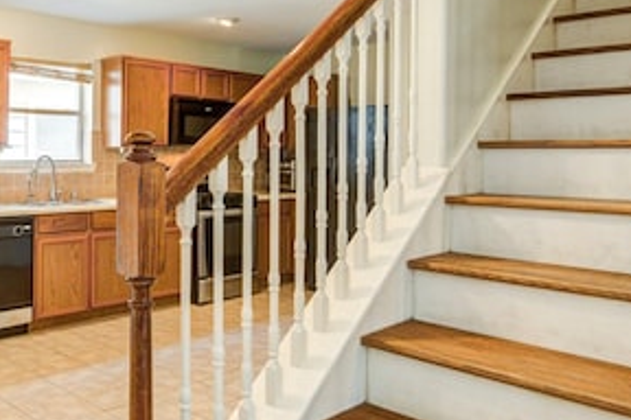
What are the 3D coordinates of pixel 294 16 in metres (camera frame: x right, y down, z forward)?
(-0.19, -1.64, 5.24)

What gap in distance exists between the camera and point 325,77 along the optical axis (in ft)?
5.69

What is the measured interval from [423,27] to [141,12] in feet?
10.5

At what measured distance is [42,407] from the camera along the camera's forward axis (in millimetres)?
2998

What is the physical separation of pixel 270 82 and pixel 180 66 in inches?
169

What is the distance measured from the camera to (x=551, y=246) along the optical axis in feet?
6.99

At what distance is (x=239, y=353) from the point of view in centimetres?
389

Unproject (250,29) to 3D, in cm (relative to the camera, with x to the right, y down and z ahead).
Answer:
(-61, -169, 572)

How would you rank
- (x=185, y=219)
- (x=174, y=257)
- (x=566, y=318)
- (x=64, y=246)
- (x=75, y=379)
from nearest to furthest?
(x=185, y=219), (x=566, y=318), (x=75, y=379), (x=64, y=246), (x=174, y=257)

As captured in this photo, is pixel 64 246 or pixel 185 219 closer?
pixel 185 219

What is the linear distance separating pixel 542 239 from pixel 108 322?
3520mm

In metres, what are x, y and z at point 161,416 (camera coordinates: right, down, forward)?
(-0.73, 0.96, 2.93)

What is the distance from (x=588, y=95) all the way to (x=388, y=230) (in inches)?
39.3

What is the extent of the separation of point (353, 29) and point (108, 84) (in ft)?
12.5

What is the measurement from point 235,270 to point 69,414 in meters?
2.91

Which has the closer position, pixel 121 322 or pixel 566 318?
pixel 566 318

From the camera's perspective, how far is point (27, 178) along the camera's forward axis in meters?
4.74

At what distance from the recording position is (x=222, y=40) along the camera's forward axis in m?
6.22

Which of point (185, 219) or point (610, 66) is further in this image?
point (610, 66)

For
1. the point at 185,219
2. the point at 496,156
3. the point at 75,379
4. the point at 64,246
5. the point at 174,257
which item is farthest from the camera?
the point at 174,257

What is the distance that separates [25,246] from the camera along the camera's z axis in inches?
163

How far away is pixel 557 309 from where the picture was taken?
188cm

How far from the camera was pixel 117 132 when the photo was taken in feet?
17.0
